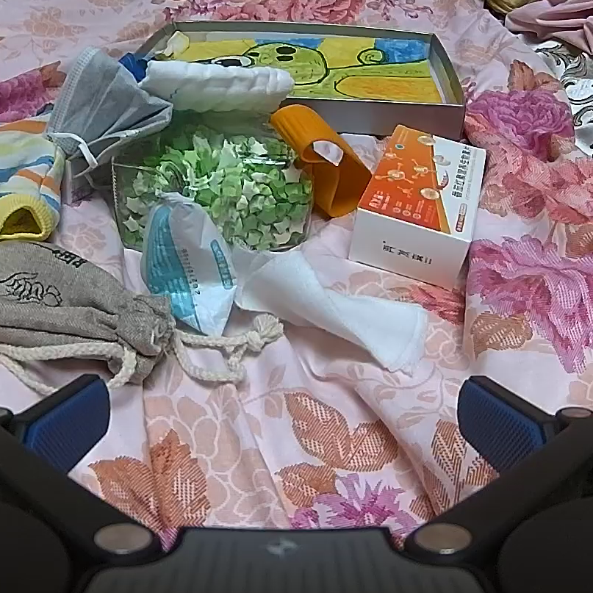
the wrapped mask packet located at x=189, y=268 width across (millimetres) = 51
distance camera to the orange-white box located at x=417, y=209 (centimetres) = 34.4
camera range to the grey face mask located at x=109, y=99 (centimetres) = 35.1
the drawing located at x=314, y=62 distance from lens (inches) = 24.7
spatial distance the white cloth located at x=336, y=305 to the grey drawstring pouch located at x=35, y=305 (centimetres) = 15.2
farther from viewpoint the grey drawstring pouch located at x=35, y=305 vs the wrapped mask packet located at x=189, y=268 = wrapped mask packet
